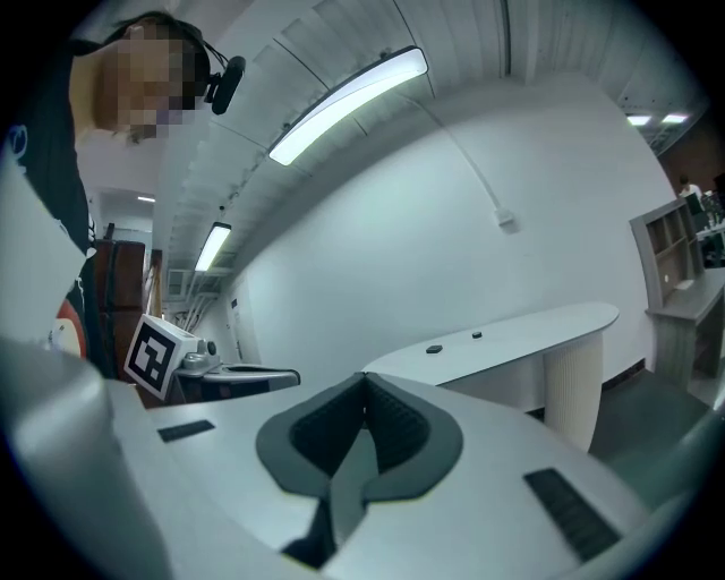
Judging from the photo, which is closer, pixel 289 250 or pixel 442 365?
pixel 442 365

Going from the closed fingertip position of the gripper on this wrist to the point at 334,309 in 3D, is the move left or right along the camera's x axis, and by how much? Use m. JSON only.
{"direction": "left", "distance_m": 0.273}

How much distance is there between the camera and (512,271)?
83.9 centimetres

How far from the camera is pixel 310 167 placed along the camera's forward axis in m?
1.58

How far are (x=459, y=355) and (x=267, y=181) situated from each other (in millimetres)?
2284

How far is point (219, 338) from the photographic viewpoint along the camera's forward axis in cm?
349.3

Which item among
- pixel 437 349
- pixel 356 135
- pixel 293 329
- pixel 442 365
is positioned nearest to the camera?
pixel 442 365

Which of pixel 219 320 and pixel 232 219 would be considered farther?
pixel 219 320

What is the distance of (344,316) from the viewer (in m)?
1.46

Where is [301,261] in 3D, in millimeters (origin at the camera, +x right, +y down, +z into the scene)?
(-677, -284, 1736)

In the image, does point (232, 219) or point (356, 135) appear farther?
point (232, 219)

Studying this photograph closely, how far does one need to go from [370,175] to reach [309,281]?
1149mm

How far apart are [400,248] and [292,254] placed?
4.063 ft

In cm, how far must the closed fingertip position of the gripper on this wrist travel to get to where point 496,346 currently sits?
73.7

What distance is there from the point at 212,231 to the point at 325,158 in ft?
4.89

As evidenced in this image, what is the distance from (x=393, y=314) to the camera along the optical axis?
1.23m

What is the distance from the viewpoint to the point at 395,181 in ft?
3.96

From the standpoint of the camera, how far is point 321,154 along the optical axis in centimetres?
146.9

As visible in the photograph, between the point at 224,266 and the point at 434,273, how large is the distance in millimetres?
3444

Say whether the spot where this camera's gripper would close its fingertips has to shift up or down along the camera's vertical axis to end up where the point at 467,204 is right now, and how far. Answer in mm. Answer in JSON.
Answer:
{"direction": "up", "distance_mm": 601}

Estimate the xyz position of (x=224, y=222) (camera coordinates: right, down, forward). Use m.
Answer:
(-1.927, -0.893, 1.867)

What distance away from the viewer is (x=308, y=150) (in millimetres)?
1371

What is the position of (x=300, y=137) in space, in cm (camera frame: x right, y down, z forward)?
(-45.1, -104.1, 91.7)

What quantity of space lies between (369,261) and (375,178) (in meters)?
0.71

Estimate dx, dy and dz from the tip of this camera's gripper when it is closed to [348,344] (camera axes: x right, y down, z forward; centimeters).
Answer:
(-14.6, 44.2, 133.2)

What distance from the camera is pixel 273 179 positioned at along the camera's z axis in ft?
5.18

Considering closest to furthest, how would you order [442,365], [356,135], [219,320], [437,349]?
1. [442,365]
2. [437,349]
3. [356,135]
4. [219,320]
